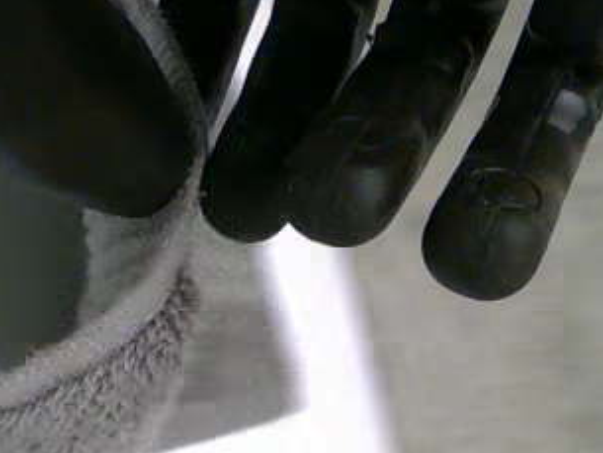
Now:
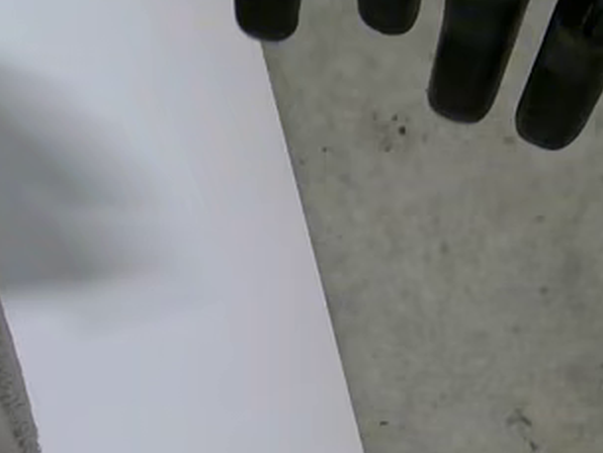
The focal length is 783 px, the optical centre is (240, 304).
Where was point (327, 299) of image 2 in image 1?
[367, 357]
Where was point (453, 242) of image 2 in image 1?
[469, 312]
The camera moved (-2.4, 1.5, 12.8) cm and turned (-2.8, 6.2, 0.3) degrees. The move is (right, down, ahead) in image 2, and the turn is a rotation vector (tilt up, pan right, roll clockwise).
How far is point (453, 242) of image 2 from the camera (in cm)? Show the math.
Match in image 1: (469, 312)
Lens distortion: small
Without the rotation = (469, 312) rotated by (2.8, -6.2, -0.3) degrees = (380, 273)
Disparity in x = 380 - 453 = -73 px
Pixels from centre = 380 - 240 = 140 px
Depth = (focal length × move right - pixels from centre × move ahead) / disparity = (783 × (-2.4) - 140 × 12.8) / (-73) = (-1879.2 - 1792) / (-73) = -3671.2 / (-73) = 50.3 cm
